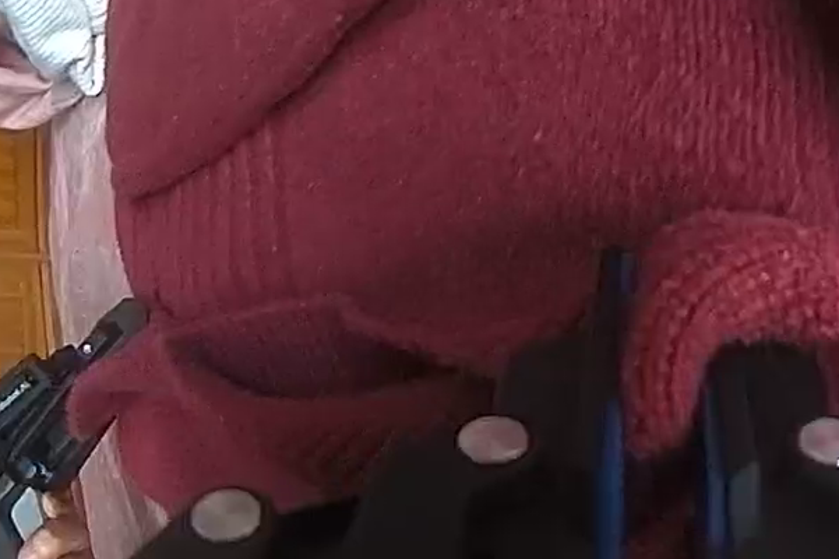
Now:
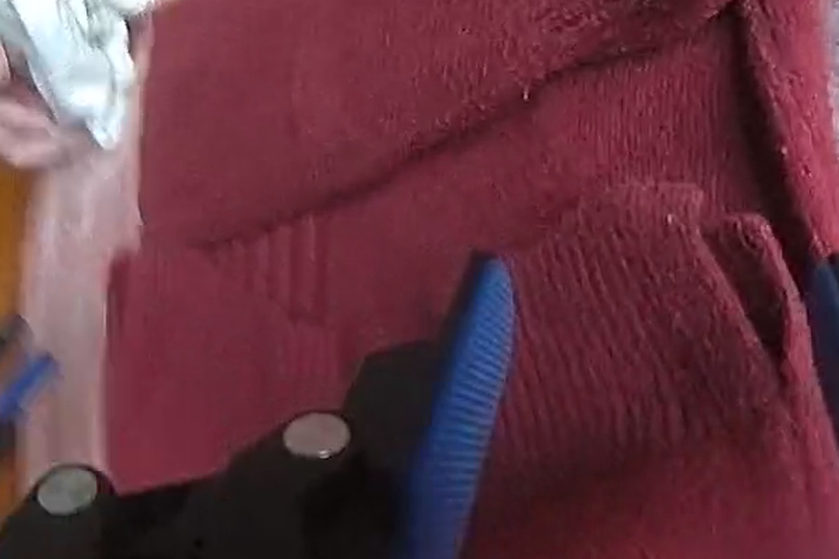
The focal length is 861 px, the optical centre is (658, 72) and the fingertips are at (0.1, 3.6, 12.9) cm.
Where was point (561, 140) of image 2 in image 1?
out of view
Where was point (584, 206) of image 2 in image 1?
[559, 54]
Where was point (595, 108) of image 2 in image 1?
out of view
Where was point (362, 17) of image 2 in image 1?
out of view
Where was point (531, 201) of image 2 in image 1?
[492, 61]
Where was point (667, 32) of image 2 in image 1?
out of view
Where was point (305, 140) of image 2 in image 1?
[240, 33]
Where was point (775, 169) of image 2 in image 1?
out of view
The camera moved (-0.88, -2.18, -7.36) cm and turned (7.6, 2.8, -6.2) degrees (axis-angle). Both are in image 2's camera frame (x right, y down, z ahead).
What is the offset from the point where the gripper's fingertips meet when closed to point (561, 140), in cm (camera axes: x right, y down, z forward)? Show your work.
Same point in image 1: out of view, so can't triangulate
Estimated depth: about 26.0 cm
Right of the camera = (x - centre x) * depth / focal length = (561 - 658) * 26.0 / 861 = -2.9 cm
Down from the camera = (y - centre y) * depth / focal length = (140 - 72) * 26.0 / 861 = 2.1 cm
Offset = (right, down, depth) - fingertips = (-2.9, 2.1, 26.0) - (0.1, 3.6, 12.9) = (-3.0, -1.5, 13.1) cm
Would the fingertips close on that exact spot? no
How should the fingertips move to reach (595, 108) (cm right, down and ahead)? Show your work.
Same point in image 1: out of view, so can't triangulate
Estimated depth: about 25.4 cm
Right of the camera = (x - centre x) * depth / focal length = (595 - 658) * 25.4 / 861 = -1.9 cm
Down from the camera = (y - centre y) * depth / focal length = (108 - 72) * 25.4 / 861 = 1.1 cm
Offset = (right, down, depth) - fingertips = (-1.9, 1.1, 25.4) - (0.1, 3.6, 12.9) = (-2.0, -2.5, 12.5) cm
Would the fingertips close on that exact spot? no
